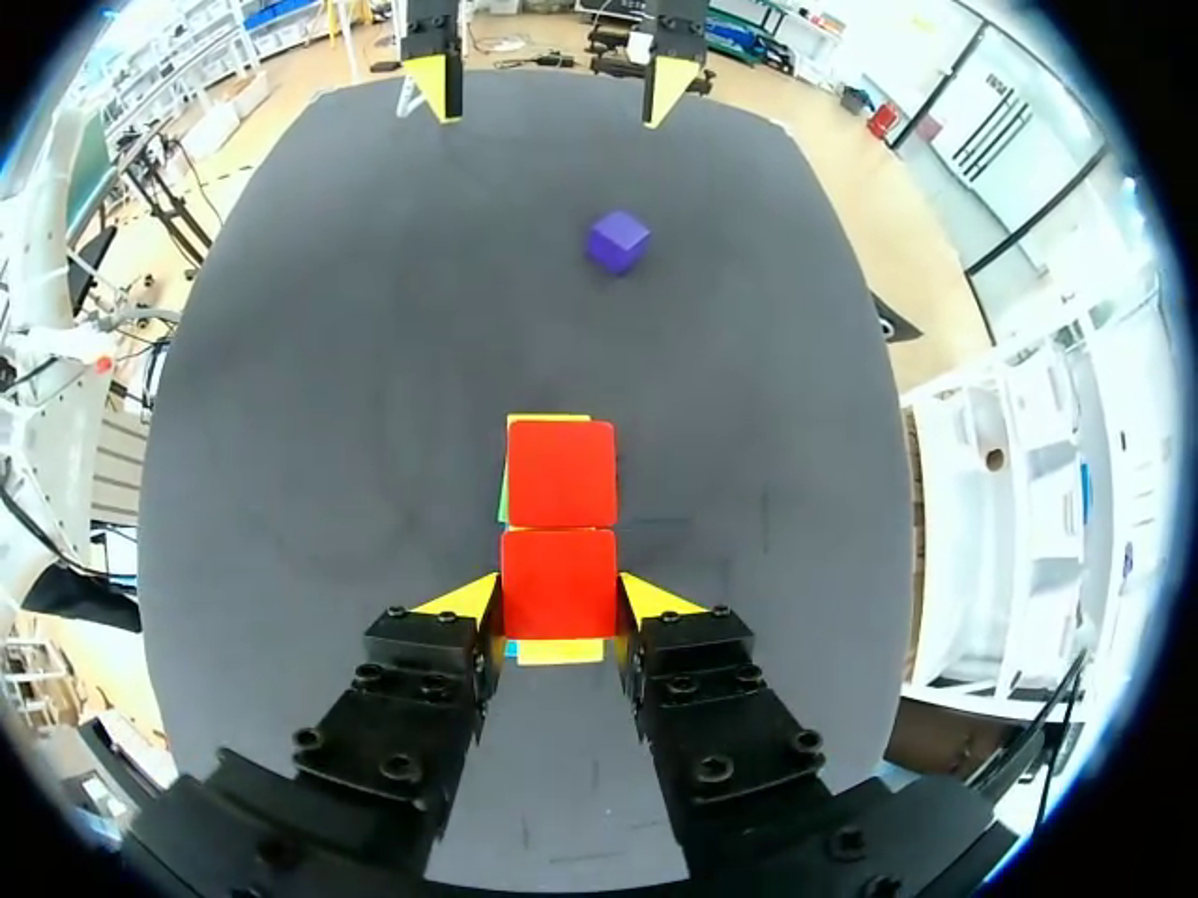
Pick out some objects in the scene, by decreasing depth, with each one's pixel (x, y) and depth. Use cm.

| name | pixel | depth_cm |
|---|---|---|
| purple cube | [618, 240] | 24.3 |
| yellow block | [530, 651] | 12.0 |

